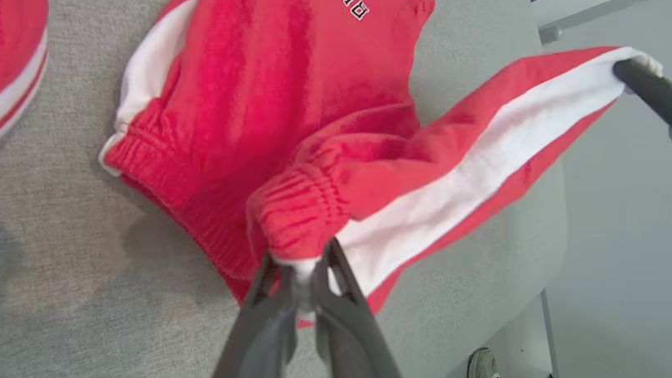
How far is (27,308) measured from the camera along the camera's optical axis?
0.463 ft

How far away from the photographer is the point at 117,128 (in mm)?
169

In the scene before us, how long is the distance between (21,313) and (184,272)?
0.068 meters

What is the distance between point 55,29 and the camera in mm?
162

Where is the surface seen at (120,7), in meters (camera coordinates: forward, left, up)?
(0.185, 0.100, 0.085)

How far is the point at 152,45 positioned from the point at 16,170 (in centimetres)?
7.5

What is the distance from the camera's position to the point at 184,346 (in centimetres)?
19.0

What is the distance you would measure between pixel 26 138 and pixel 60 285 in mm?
58

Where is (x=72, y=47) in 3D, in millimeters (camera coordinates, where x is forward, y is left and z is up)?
(166, 111, 60)

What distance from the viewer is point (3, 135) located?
142mm

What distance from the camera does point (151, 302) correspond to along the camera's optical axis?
0.178m

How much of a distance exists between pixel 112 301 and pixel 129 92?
0.292 feet

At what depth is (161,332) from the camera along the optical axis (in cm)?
18.2

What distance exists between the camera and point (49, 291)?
14.7 cm

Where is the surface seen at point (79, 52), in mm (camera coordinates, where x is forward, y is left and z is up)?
(168, 109, 58)

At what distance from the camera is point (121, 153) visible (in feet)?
0.530
